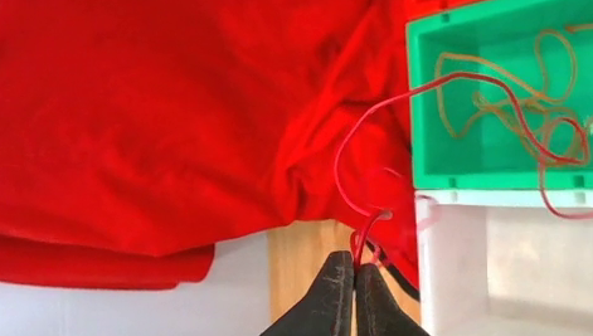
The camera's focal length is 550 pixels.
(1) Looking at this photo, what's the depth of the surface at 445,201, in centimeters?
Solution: I'd say 37.2 cm.
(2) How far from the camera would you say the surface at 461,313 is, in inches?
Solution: 16.0 in from the camera.
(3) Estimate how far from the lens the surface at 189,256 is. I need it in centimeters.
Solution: Maybe 55.1 cm.
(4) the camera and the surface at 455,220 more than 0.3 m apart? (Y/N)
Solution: Y.
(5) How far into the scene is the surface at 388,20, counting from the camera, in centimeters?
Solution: It's about 47.9 cm away.
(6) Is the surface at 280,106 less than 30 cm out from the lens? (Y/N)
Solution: N.
